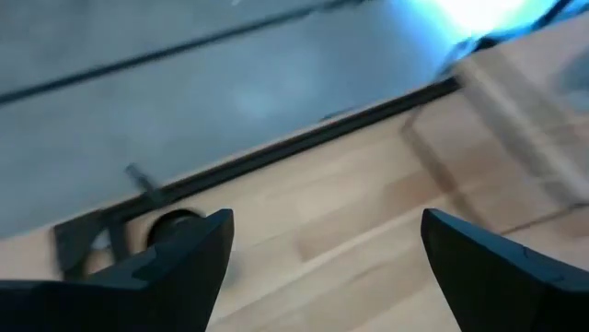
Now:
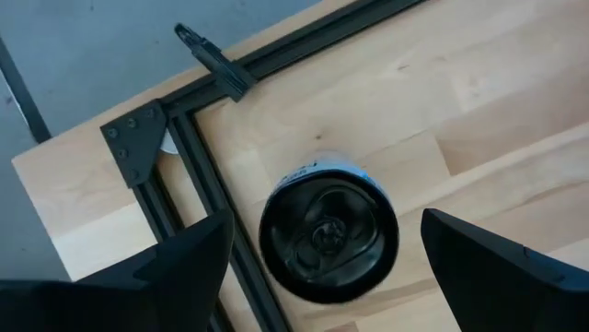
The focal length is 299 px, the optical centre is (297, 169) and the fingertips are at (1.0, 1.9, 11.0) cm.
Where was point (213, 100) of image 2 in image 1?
[141, 213]
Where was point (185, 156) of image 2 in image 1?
[111, 250]
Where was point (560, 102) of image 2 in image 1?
[364, 214]
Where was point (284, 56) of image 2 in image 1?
[193, 187]
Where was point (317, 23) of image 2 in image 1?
[217, 167]
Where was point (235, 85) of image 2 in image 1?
[157, 201]
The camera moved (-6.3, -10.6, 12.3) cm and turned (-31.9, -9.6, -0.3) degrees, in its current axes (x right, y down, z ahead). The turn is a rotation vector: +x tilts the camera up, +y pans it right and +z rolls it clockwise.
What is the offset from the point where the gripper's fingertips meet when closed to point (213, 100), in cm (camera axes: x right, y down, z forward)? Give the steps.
In image 1: (141, 213)
Lens distortion: small
Corrected for the turn = (141, 213) rotated by (31.9, 9.6, 0.3) degrees = (192, 41)
Disparity in y = 41 − 100 = -59 px
Pixels from centre = 41 − 169 = -128 px
Depth = (focal length × move down − pixels from centre × move ahead) / disparity = (299 × (-10.6) − (-128) × 12.3) / (-59) = (-3169.4 − (-1574.4)) / (-59) = -1595 / (-59) = 27.0 cm
Right of the camera = (x − centre x) × depth / focal length = (213 − 297) × 27.0 / 299 = -7.6 cm
Down from the camera = (y − centre y) × depth / focal length = (100 − 169) × 27.0 / 299 = -6.2 cm
Offset = (right, down, depth) − fingertips = (-7.6, -6.2, 27.0) − (1.0, 1.9, 11.0) = (-8.6, -8.1, 16.0) cm
Would closing now pinch that exact spot? no
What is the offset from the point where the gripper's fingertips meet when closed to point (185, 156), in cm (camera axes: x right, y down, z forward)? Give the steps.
In image 1: (111, 250)
Lens distortion: small
Corrected for the turn = (111, 250) rotated by (31.9, 9.6, 0.3) degrees = (174, 78)
Disparity in y = 78 − 156 = -78 px
Pixels from centre = 78 − 169 = -91 px
Depth = (focal length × move down − pixels from centre × move ahead) / disparity = (299 × (-10.6) − (-91) × 12.3) / (-78) = (-3169.4 − (-1119.3)) / (-78) = -2050.1 / (-78) = 26.3 cm
Right of the camera = (x − centre x) × depth / focal length = (185 − 297) × 26.3 / 299 = -9.9 cm
Down from the camera = (y − centre y) × depth / focal length = (156 − 169) × 26.3 / 299 = -1.1 cm
Offset = (right, down, depth) − fingertips = (-9.9, -1.1, 26.3) − (1.0, 1.9, 11.0) = (-10.9, -3.0, 15.3) cm
Would closing now pinch that exact spot? no
